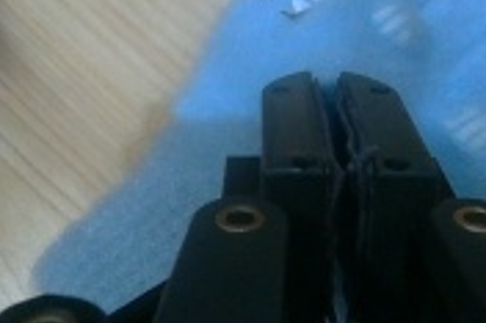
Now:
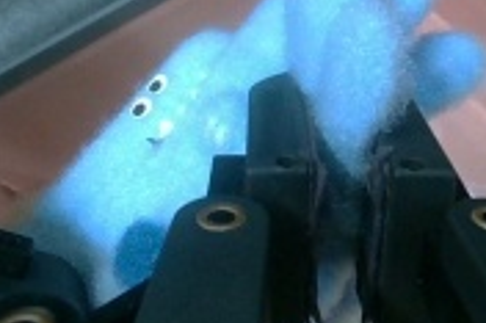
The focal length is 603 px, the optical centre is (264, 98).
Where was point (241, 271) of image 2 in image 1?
on the gripper
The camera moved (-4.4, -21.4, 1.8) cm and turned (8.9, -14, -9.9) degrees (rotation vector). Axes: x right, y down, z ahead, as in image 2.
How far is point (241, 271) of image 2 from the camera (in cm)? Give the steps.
Same point in image 1: it moves with the camera, so can't triangulate
Estimated depth ≈ 6.1 cm
